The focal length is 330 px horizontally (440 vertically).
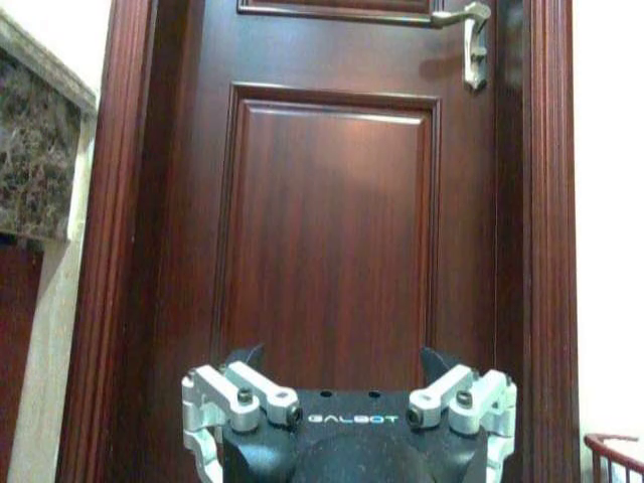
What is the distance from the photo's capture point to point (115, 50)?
1.913 ft

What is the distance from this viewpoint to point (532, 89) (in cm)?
57.1

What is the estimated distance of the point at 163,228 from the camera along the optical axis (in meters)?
0.65

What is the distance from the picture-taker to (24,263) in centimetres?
51.9

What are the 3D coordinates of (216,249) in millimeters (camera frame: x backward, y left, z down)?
(-658, 225, 9)

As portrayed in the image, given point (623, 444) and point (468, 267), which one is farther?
point (468, 267)

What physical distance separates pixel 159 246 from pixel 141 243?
5.4 centimetres

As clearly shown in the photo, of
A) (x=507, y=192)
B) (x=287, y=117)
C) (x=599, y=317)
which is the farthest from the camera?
(x=287, y=117)

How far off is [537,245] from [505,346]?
0.480ft

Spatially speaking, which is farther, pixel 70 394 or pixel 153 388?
pixel 153 388

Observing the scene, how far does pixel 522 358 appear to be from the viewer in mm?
538

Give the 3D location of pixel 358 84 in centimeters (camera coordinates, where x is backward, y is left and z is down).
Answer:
(-68.9, -6.3, -25.0)

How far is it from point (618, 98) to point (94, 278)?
929 mm

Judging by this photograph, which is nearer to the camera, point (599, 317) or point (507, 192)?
point (599, 317)

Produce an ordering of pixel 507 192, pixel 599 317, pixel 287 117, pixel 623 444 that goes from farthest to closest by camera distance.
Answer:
pixel 287 117 → pixel 507 192 → pixel 599 317 → pixel 623 444

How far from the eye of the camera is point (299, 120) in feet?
2.24

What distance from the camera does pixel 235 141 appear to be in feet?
2.23

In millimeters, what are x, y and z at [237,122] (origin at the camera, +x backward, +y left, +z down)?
(-684, 190, -189)

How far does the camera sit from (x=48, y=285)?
0.55 metres

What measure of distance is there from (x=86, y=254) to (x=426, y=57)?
0.70 meters

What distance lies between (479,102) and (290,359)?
551mm

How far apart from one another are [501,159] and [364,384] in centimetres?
42.3

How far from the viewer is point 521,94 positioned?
581mm
